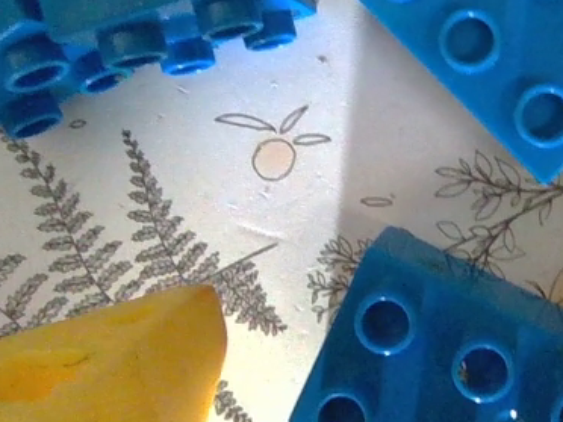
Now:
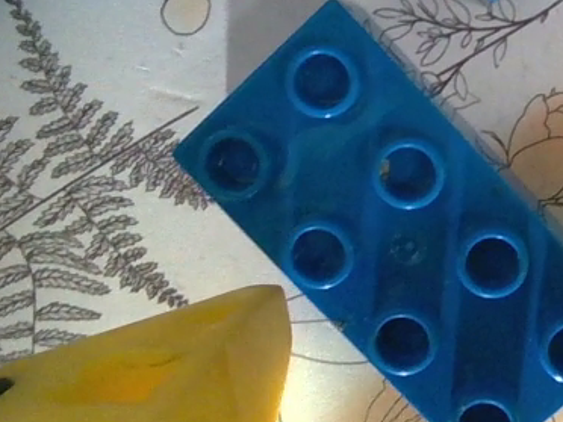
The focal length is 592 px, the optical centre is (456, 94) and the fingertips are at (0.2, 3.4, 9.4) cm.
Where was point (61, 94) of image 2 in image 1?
[160, 224]
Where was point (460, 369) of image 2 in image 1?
out of view
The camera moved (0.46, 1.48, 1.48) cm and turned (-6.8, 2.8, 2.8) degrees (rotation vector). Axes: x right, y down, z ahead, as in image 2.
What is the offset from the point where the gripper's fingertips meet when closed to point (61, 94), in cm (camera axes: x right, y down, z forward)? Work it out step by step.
Match in image 1: (160, 224)
Lens distortion: small
Without the rotation = (160, 224) rotated by (6.8, -2.8, -2.8) degrees = (135, 169)
Shift in y = 169 - 94 = 75 px
Pixels from centre = 169 - 94 = 75 px
Depth = (focal length * move down - pixels from centre * move ahead) / shift = (592 * 1.48 - 75 * 1.48) / 75 = (876.16 - 111) / 75 = 765.16 / 75 = 10.2 cm
Right of the camera = (x - centre x) * depth / focal length = (61 - 456) * 10.2 / 592 = -6.8 cm
Down from the camera = (y - centre y) * depth / focal length = (94 - 94) * 10.2 / 592 = 0.0 cm
From the fingertips = (right, down, depth) - fingertips = (-6.8, 0.0, 10.2) - (0.2, 3.4, 9.4) = (-7.0, -3.4, 0.8) cm
Is that point where the fingertips would close? no
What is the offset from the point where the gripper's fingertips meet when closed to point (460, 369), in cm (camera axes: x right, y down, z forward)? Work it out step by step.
Match in image 1: out of view, so can't triangulate
Estimated depth ~ 8.9 cm
Right of the camera = (x - centre x) * depth / focal length = (460 - 456) * 8.9 / 592 = 0.1 cm
Down from the camera = (y - centre y) * depth / focal length = (369 - 94) * 8.9 / 592 = 4.1 cm
From the fingertips = (right, down, depth) - fingertips = (0.1, 4.1, 8.9) - (0.2, 3.4, 9.4) = (-0.1, 0.7, -0.5) cm
Is that point where the fingertips would close? yes
